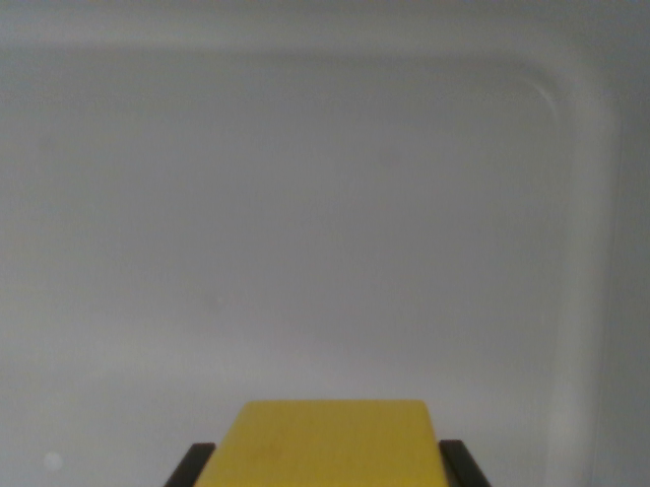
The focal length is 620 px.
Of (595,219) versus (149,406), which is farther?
(149,406)

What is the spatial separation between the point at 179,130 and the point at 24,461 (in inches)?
10.99

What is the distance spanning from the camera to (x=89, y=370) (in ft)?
1.53

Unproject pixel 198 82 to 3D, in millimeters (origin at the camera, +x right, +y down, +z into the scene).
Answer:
(-92, -118, 437)

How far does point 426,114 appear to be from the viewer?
16.77 inches

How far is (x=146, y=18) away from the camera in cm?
43.4

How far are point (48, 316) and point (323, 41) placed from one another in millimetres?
284

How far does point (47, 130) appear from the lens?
450 millimetres

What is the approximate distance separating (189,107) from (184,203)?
68 mm

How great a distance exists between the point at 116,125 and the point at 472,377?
0.31m

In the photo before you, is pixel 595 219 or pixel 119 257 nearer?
pixel 595 219

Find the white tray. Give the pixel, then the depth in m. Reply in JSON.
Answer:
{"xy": [579, 203], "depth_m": 0.423}

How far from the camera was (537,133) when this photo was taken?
421mm

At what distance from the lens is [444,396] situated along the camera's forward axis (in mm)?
445

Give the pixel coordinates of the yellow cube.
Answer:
[334, 443]

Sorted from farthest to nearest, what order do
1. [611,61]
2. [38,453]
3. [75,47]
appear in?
[38,453] → [75,47] → [611,61]

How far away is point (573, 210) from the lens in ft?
1.39

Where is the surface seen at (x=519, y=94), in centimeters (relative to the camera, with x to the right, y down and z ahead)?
(12.7, -10.4, 41.9)

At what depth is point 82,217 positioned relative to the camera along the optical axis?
45.6 centimetres
